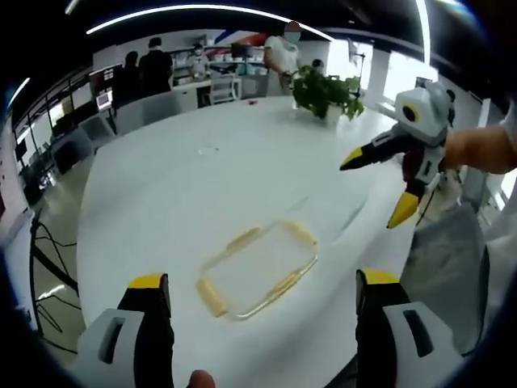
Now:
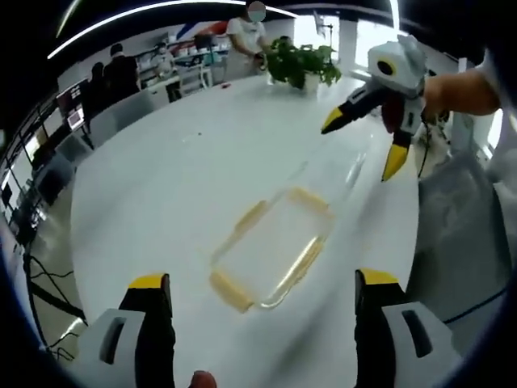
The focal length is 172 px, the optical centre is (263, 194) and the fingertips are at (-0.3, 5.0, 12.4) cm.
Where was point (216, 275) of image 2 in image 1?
[202, 282]
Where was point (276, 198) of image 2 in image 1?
[270, 227]
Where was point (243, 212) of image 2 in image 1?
[238, 234]
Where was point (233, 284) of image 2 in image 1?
[214, 292]
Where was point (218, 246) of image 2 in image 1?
[208, 259]
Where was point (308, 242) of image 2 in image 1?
[289, 272]
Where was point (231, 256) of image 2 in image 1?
[218, 269]
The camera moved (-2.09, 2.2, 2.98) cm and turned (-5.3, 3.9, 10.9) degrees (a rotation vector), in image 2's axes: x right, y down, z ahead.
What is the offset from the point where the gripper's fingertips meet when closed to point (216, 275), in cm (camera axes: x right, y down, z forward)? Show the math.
In image 1: (202, 282)
Lens distortion: too large to triangulate
Depth by eye ≈ 20.4 cm
Right of the camera ≈ -6.1 cm
Down from the camera ≈ 10.7 cm
Offset = (right, down, depth) − fingertips = (-6.1, 10.7, 20.4) − (-0.3, 5.0, 12.4) = (-5.8, 5.7, 8.0) cm
Between the fingers? no
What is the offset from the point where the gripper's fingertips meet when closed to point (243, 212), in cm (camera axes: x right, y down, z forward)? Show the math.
In image 1: (238, 234)
Lens distortion: too large to triangulate
Depth by eye ≈ 27.3 cm
Right of the camera = (x − centre x) × depth ÷ focal length = (243 − 263) × 27.3 ÷ 172 = -3.2 cm
Down from the camera = (y − centre y) × depth ÷ focal length = (212 − 194) × 27.3 ÷ 172 = 2.9 cm
Offset = (right, down, depth) − fingertips = (-3.2, 2.9, 27.3) − (-0.3, 5.0, 12.4) = (-2.9, -2.1, 14.9) cm
Between the fingers? no
